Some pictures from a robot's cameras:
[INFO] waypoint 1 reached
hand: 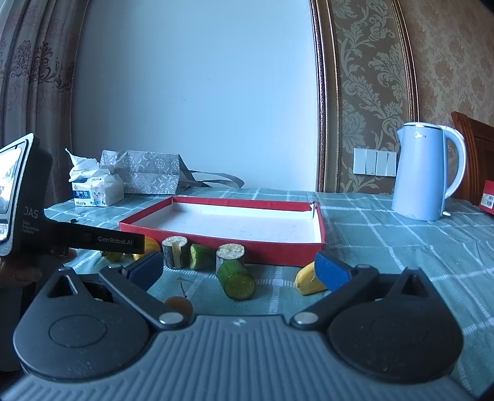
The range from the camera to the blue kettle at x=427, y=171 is 39.9 centimeters.
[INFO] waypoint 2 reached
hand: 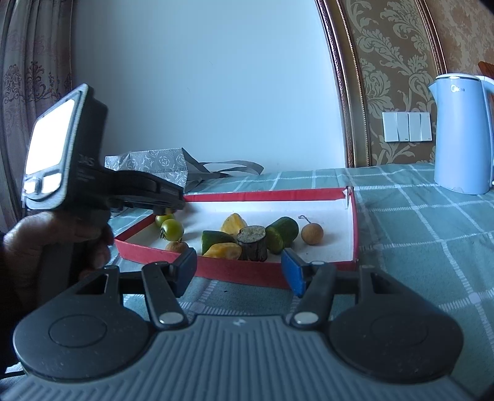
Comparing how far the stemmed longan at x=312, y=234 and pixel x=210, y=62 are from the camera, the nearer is the stemmed longan at x=312, y=234.
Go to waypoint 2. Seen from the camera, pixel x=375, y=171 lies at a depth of 49.6 centimeters.
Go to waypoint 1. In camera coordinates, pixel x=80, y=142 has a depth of 101.7 centimeters.
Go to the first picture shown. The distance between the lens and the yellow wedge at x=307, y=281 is 22.1 centimeters.
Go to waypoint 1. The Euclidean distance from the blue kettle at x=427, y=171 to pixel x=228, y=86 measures 73.6 centimeters.
